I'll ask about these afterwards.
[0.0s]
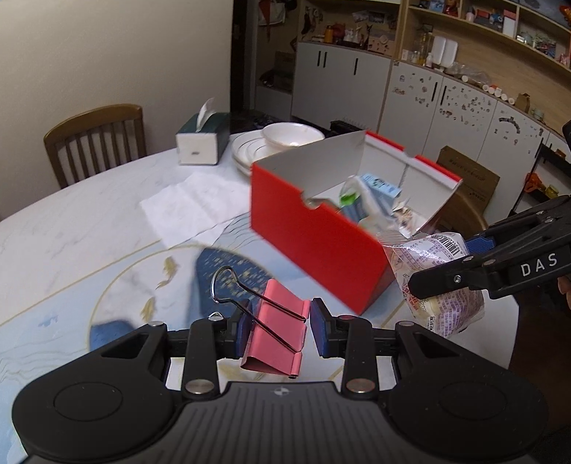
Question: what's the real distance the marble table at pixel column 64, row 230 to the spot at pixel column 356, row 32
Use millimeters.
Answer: 2671 mm

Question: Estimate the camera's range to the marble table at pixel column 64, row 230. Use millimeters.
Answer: 366 mm

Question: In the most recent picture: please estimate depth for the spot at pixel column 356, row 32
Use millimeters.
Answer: 1990 mm

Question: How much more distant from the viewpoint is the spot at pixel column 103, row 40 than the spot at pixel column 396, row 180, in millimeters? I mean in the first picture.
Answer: 212 mm

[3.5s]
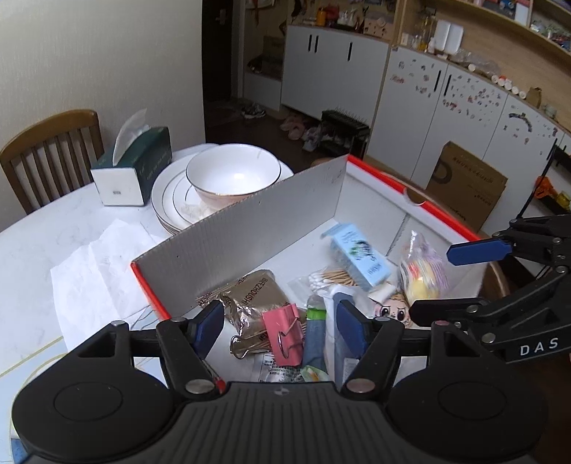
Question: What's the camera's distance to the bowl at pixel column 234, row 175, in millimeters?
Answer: 356 mm

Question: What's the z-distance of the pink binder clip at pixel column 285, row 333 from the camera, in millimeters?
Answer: 219 mm

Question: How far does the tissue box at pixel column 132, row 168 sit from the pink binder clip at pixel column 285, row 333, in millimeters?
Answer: 306 mm

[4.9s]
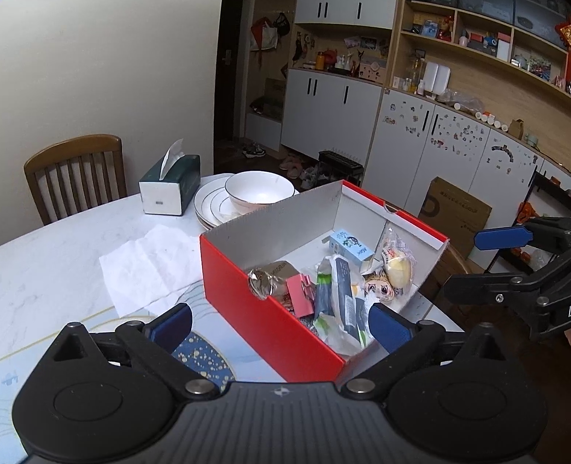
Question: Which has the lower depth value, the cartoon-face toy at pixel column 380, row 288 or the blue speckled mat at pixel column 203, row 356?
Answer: the blue speckled mat

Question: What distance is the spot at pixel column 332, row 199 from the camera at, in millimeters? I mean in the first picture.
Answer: 487 mm

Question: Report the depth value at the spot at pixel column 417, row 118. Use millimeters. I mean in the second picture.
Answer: 1538 mm

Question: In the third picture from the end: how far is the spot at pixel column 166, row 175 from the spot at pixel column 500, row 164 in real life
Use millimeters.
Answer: 1869 mm

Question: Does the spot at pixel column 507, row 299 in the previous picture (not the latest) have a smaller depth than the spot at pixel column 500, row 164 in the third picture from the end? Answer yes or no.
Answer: yes

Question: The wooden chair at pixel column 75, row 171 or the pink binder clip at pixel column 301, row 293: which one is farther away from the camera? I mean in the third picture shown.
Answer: the wooden chair

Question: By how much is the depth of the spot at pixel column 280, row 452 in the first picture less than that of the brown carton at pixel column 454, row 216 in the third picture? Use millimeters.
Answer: 1462 mm

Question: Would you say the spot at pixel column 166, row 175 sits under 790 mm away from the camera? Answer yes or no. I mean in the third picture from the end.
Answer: yes

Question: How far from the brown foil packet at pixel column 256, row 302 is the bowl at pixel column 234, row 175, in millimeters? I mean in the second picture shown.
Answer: 183 mm

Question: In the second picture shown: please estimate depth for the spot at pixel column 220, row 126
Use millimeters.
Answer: 2369 mm

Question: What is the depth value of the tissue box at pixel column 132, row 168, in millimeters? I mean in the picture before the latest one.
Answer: 340 mm

